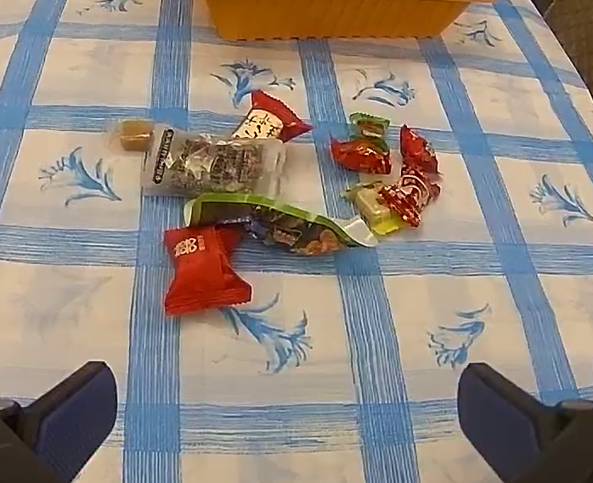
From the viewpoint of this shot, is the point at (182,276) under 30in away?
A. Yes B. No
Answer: A
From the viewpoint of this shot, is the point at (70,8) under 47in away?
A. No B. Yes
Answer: B
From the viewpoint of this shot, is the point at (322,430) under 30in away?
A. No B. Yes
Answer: B
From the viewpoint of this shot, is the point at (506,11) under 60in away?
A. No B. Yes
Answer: B
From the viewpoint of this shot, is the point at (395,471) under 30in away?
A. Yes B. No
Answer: A
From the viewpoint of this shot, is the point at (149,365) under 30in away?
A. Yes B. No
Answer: A
